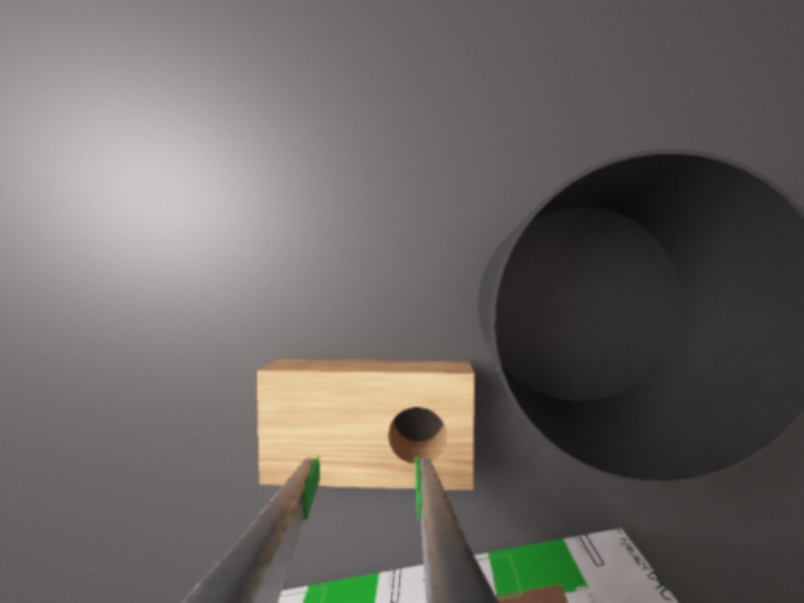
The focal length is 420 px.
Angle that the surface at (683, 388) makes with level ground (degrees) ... 86
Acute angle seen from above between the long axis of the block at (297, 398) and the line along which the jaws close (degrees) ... 0
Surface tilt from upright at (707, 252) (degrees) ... 4
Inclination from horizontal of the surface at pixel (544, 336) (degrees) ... 0
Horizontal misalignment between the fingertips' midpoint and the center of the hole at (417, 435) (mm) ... 15
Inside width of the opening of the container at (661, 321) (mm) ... 85
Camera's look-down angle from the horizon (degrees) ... 85
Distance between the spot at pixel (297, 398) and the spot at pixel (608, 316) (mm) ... 126
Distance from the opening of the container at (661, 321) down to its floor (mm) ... 58
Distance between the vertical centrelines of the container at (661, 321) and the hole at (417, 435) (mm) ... 80
